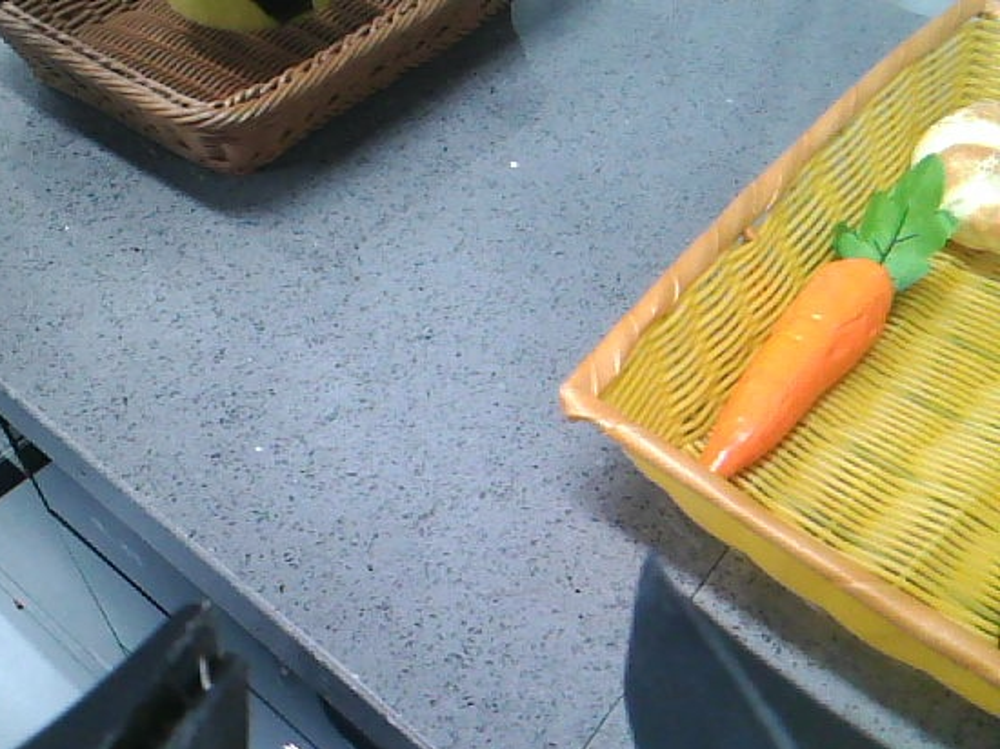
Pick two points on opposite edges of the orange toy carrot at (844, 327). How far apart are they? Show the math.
True size: about 3.7 cm
Edge pixels: (798, 294), (870, 346)
Size in the image = sqrt((870 - 798)^2 + (346 - 294)^2) = 89 px
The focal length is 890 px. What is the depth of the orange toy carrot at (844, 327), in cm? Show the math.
Distance from the camera = focal length * true size / size in the image = 890 * 3.7 / 89 = 37.0 cm
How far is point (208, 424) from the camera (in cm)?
39.2
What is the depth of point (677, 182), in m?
0.51
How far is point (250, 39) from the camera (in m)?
0.57
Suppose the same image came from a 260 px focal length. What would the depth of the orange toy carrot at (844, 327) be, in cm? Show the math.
Distance from the camera = focal length * true size / size in the image = 260 * 3.7 / 89 = 10.8 cm
